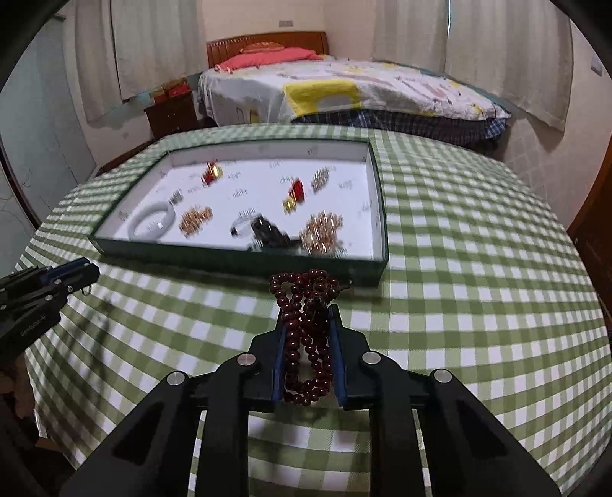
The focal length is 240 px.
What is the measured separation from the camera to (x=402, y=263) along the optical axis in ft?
0.631

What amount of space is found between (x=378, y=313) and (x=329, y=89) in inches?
22.56

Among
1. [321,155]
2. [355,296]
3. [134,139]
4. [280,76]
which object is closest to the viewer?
[355,296]

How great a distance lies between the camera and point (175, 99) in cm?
147.1

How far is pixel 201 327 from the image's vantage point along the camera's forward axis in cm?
16.0

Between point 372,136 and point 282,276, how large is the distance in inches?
16.16

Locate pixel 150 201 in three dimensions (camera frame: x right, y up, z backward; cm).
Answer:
(-23.2, 8.0, -27.9)

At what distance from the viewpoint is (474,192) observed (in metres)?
0.266

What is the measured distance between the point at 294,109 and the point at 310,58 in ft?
6.116

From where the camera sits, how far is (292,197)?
245mm

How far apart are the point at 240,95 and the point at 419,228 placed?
32.85 inches

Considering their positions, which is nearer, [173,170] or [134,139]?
[173,170]

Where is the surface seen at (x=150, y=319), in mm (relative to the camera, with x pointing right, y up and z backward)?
(-136, -55, -162)

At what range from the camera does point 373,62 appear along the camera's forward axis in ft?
4.961

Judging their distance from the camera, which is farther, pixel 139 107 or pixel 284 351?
pixel 139 107

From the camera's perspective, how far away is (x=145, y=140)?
1818 mm

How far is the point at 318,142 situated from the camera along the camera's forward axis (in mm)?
295

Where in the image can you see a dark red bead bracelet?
(306, 329)
